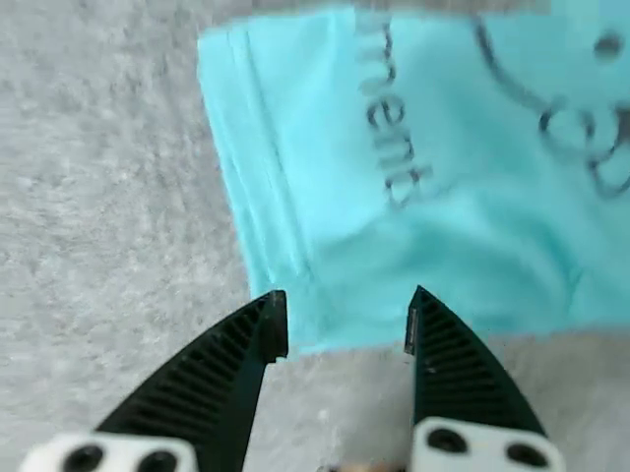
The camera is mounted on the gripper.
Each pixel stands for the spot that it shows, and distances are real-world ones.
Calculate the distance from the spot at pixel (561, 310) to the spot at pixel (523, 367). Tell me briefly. About 3.5 centimeters, straight-line.
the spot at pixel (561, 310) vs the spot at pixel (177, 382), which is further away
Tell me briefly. The spot at pixel (561, 310) is farther.
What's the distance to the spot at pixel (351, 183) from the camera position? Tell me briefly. Maybe 18.4 centimeters.
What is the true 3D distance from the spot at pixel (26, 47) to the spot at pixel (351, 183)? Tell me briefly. Just about 13.9 centimeters.
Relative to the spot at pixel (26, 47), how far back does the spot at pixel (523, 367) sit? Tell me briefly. Just about 4.3 centimeters.
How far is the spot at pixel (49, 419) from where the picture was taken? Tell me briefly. About 23.8 centimeters from the camera.
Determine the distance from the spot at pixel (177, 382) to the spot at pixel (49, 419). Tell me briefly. About 19.5 centimeters apart.
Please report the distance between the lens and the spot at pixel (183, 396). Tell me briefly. That's 8.9 centimeters.
